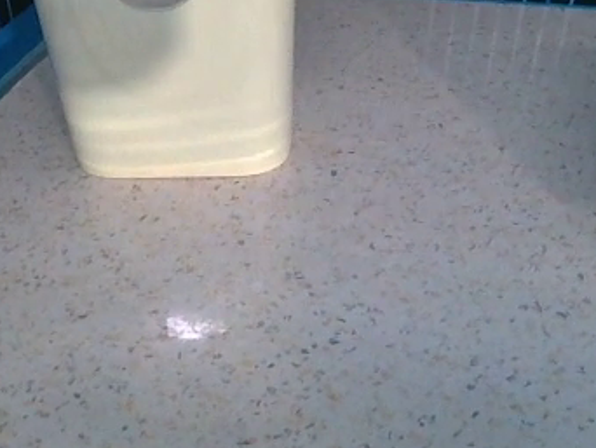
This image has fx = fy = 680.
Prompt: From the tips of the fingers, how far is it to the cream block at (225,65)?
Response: Roughly 0.238 m

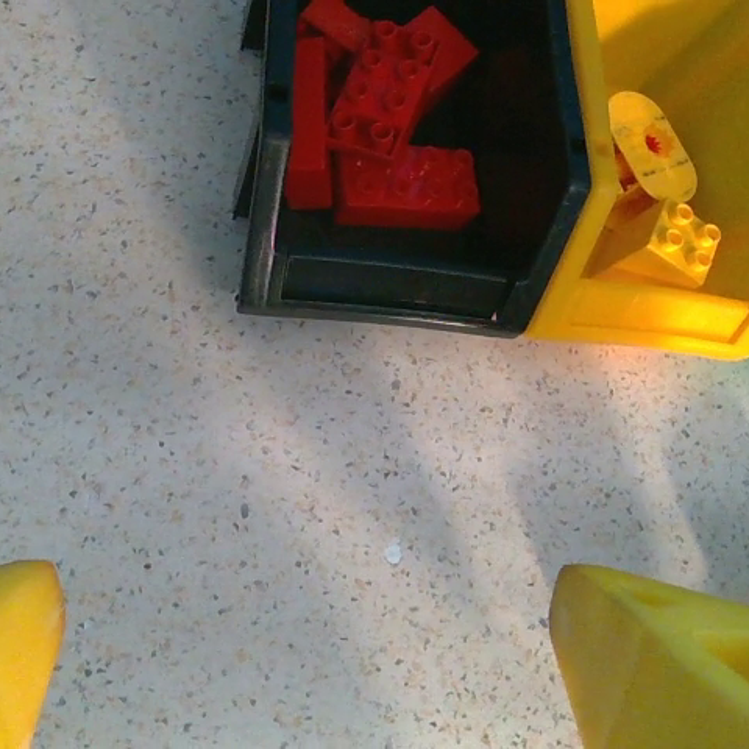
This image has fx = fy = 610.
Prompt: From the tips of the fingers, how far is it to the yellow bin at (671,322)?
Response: Roughly 0.243 m

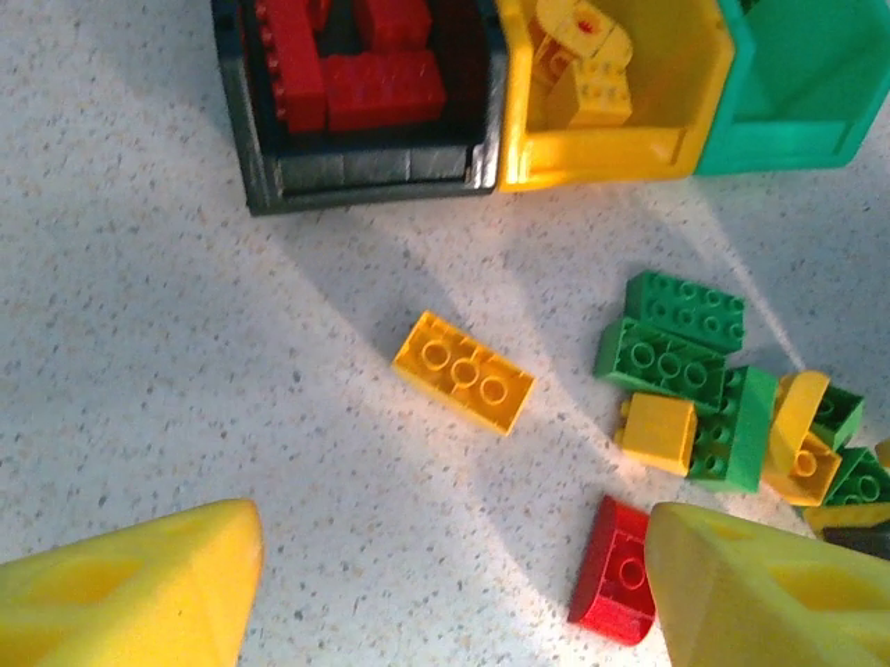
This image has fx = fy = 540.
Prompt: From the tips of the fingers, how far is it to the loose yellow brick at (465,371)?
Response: Roughly 0.167 m

